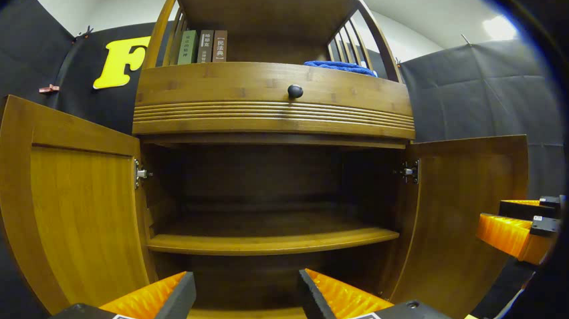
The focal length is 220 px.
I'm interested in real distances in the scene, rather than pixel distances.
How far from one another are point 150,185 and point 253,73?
0.320 metres

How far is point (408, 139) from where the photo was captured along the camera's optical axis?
40.6cm

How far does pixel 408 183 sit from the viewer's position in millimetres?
404

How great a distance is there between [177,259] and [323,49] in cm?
109.4

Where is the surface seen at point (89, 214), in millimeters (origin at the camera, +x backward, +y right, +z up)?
(-148, -202, -64)

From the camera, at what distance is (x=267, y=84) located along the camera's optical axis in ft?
1.179

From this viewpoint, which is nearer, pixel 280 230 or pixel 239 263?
pixel 280 230

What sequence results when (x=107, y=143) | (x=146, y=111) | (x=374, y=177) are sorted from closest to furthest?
(x=107, y=143) → (x=146, y=111) → (x=374, y=177)

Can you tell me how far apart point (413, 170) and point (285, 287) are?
58.9cm

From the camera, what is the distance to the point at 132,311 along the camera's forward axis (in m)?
0.060

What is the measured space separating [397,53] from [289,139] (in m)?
1.545

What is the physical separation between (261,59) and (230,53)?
0.411ft

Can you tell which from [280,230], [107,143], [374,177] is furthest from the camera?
[374,177]

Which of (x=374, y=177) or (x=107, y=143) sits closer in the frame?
(x=107, y=143)

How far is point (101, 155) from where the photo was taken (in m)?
0.184

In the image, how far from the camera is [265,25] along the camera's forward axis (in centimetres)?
68.3

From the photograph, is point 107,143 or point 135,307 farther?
point 107,143

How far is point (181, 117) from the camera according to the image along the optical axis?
0.322m

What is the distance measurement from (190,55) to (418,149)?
67.0 cm

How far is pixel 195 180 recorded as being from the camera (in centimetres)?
65.7

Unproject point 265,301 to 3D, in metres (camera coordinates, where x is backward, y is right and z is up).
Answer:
(-0.528, -0.034, -0.499)

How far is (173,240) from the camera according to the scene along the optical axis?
0.361 m

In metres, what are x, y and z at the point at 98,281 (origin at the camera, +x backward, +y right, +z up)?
(-0.128, -0.197, -0.155)
